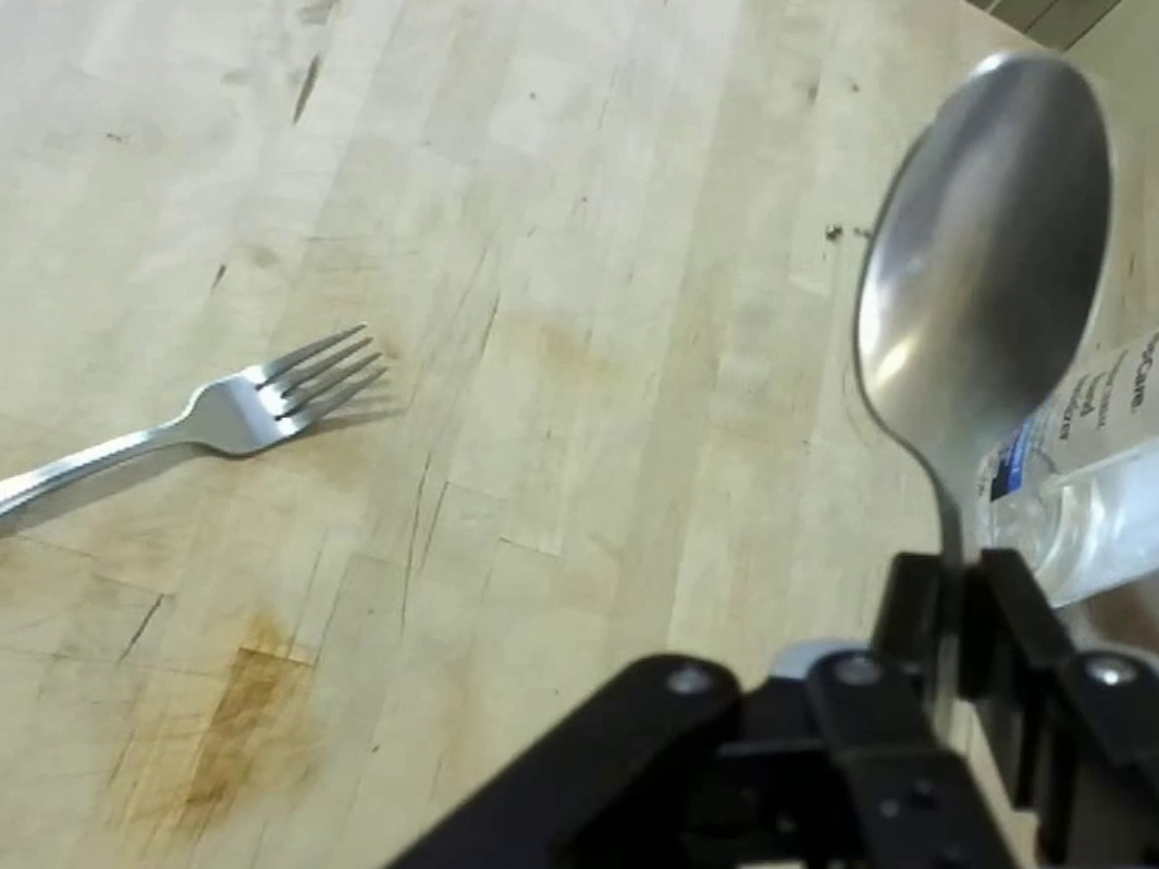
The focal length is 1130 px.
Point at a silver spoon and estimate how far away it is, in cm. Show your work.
Position in the image: (992, 243)
Edge pixels: (913, 455), (1061, 58)
Size in pixels = sqrt((1061 - 913)^2 + (455 - 58)^2) = 424 px
Physical size: about 5.7 cm
Depth = focal length * physical size / size in pixels = 1130 * 5.7 / 424 = 15.2 cm
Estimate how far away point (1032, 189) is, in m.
0.16
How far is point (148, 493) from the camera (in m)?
0.35
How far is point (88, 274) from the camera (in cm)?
36.5
